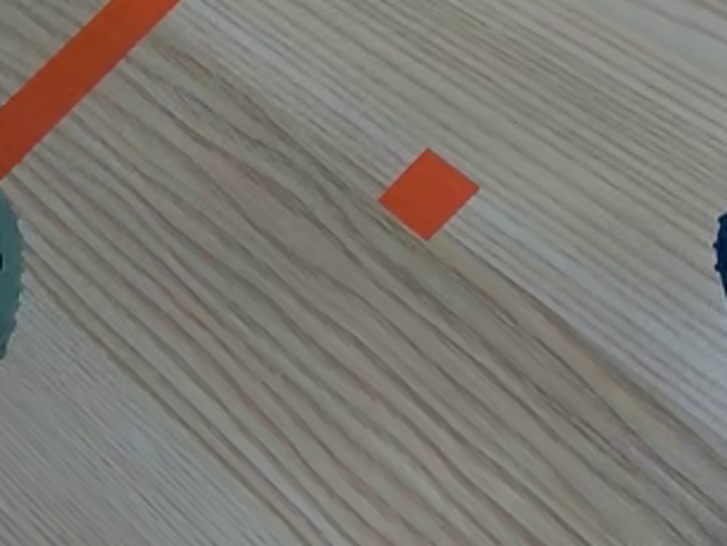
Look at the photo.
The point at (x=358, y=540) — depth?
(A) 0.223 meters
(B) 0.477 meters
A
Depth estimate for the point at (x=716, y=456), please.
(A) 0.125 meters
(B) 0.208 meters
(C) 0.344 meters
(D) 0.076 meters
B
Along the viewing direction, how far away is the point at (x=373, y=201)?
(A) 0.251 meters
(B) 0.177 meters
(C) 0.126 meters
A
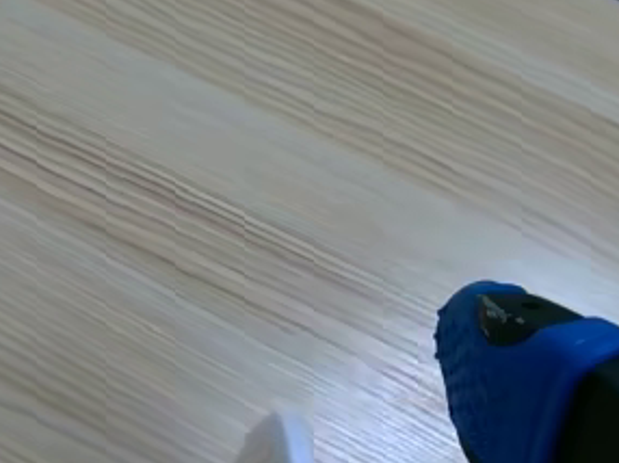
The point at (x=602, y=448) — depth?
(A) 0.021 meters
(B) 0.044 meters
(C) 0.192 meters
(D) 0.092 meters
D
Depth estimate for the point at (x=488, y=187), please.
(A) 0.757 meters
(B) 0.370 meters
B
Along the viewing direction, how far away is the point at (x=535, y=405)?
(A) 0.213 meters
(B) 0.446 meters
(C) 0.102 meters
C
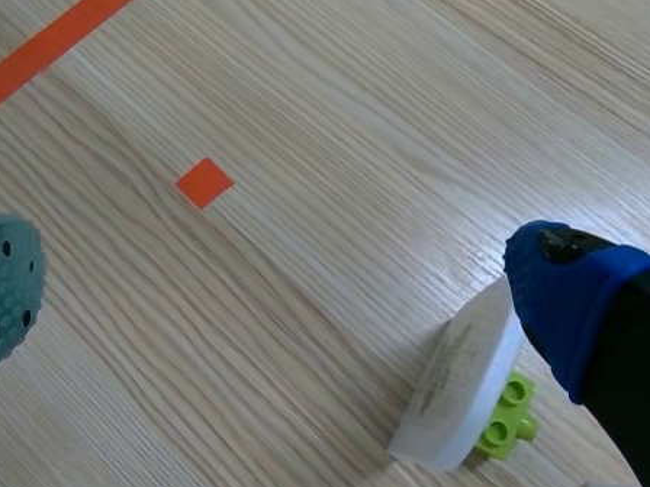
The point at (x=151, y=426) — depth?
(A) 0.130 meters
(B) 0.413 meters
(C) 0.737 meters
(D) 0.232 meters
D
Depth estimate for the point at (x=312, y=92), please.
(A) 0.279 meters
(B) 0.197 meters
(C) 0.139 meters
A
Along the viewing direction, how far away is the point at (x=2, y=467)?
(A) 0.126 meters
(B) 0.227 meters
B
